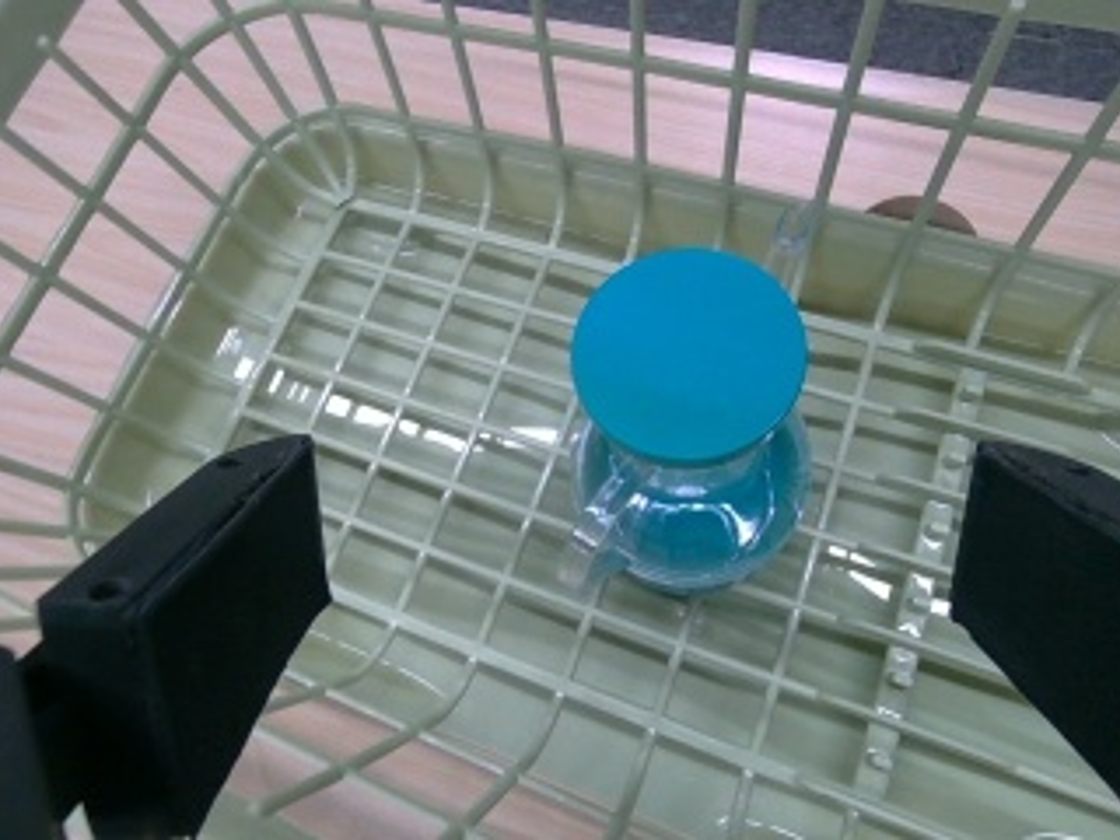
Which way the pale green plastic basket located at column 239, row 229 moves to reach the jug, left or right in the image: right.
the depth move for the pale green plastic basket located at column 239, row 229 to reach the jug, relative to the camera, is closer
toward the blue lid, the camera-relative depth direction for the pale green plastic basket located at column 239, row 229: closer
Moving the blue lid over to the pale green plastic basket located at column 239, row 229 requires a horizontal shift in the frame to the left.
